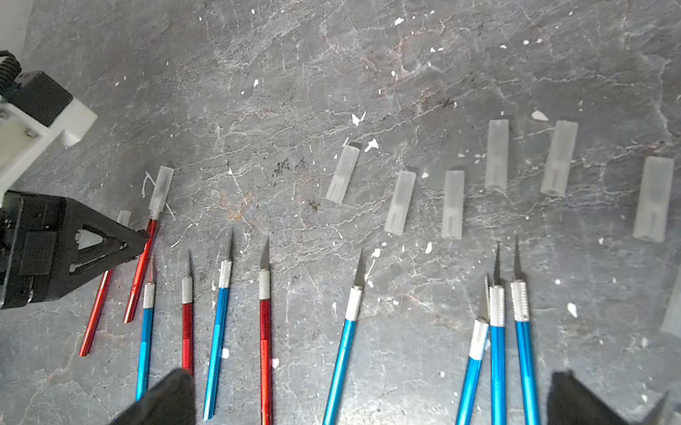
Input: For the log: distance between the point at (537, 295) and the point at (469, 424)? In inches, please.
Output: approximately 3.1 inches
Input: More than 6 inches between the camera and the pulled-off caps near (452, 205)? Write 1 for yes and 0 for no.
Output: 1
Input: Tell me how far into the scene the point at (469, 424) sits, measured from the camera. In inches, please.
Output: approximately 8.2 inches
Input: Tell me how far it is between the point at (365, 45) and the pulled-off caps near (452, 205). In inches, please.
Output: approximately 5.4 inches
